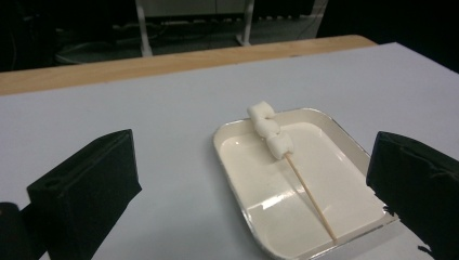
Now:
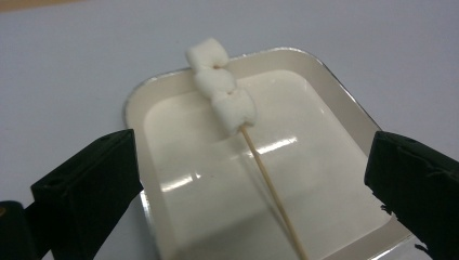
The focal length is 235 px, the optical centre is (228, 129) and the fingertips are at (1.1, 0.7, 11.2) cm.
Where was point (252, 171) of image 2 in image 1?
[293, 182]
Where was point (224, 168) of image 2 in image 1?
[275, 180]
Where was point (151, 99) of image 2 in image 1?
[224, 137]
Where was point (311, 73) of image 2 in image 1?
[324, 124]
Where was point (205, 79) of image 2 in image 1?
[262, 125]
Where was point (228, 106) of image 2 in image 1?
[278, 141]
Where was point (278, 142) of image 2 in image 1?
[308, 165]
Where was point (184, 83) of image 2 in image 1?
[244, 128]
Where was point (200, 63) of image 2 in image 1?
[258, 115]
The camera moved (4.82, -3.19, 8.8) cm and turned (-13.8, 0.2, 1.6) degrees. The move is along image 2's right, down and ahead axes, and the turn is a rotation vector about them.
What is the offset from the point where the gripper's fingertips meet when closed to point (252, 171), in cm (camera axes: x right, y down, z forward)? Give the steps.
In image 1: (293, 182)
Lens distortion: small
Corrected for the turn = (293, 182) rotated by (13.8, -0.2, -1.6) degrees = (291, 123)
Shift in y = 123 - 171 = -48 px
Pixels from centre = 123 - 129 = -6 px
Depth = (focal length * move down - pixels from centre * move ahead) / shift = (235 * (-3.19) - (-6) * 8.8) / (-48) = (-749.65 - (-52.8)) / (-48) = -696.85 / (-48) = 14.5 cm
Right of the camera = (x - centre x) * depth / focal length = (252 - 228) * 14.5 / 235 = 1.5 cm
Down from the camera = (y - centre y) * depth / focal length = (171 - 129) * 14.5 / 235 = 2.6 cm
Offset = (right, down, depth) - fingertips = (1.5, 2.6, 14.5) - (1.1, 0.7, 11.2) = (0.4, 1.9, 3.3) cm
If I closed now, would that point be between the fingertips? no
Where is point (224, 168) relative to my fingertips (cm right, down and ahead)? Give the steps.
In image 1: (275, 180)
Lens distortion: small
Corrected for the turn = (275, 180) rotated by (13.8, -0.2, -1.6) degrees = (274, 121)
Shift in x = 274 - 224 = 50 px
Pixels from centre = 274 - 228 = 46 px
Depth = (focal length * move right - pixels from centre * move ahead) / shift = (235 * 4.82 - 46 * 8.8) / 50 = (1132.7 - 404.8) / 50 = 727.9 / 50 = 14.6 cm
Right of the camera = (x - centre x) * depth / focal length = (224 - 228) * 14.6 / 235 = -0.2 cm
Down from the camera = (y - centre y) * depth / focal length = (168 - 129) * 14.6 / 235 = 2.4 cm
Offset = (right, down, depth) - fingertips = (-0.2, 2.4, 14.6) - (1.1, 0.7, 11.2) = (-1.3, 1.7, 3.4) cm
If I closed now, would that point be between the fingertips? no
